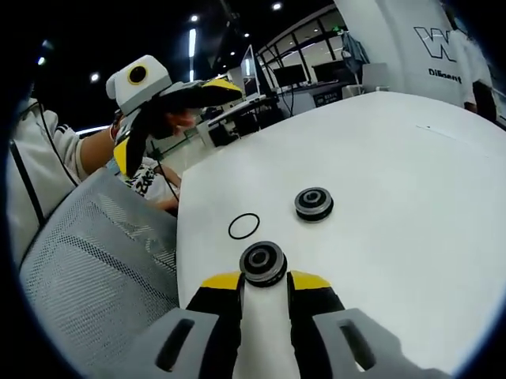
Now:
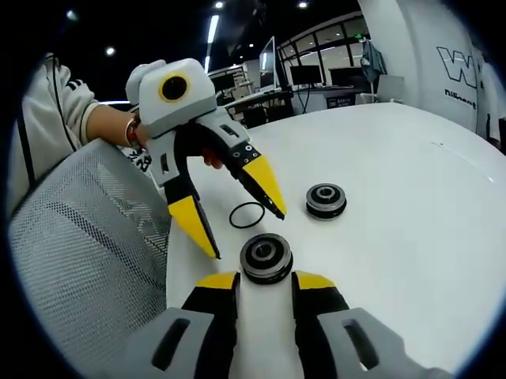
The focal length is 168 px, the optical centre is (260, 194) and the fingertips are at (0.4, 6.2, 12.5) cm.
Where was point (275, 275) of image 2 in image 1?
[271, 278]
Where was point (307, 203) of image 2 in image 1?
[296, 209]
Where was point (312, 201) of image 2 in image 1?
[300, 207]
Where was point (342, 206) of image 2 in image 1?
[329, 207]
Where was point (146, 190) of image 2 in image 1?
[149, 213]
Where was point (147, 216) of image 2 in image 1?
[152, 236]
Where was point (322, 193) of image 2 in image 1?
[309, 198]
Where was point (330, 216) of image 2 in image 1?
[319, 218]
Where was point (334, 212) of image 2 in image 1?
[322, 213]
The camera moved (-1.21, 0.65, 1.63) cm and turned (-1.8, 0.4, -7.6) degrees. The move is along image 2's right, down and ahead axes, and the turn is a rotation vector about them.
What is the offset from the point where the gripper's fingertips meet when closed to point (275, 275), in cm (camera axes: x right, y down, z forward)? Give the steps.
Match in image 1: (271, 278)
Lens distortion: too large to triangulate
Depth ≈ 11.4 cm
Right of the camera ≈ 1.1 cm
Down from the camera ≈ 6.1 cm
Offset = (right, down, depth) - fingertips = (1.1, 6.1, 11.4) - (0.4, 6.2, 12.5) = (0.7, -0.1, -1.1) cm
Between the fingers? yes
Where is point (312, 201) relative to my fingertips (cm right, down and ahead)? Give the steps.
Match in image 1: (300, 207)
Lens distortion: too large to triangulate
Depth ≈ 16.2 cm
Right of the camera ≈ 5.2 cm
Down from the camera ≈ 0.8 cm
Offset = (right, down, depth) - fingertips = (5.2, 0.8, 16.2) - (0.4, 6.2, 12.5) = (4.8, -5.4, 3.7) cm
Between the fingers? no
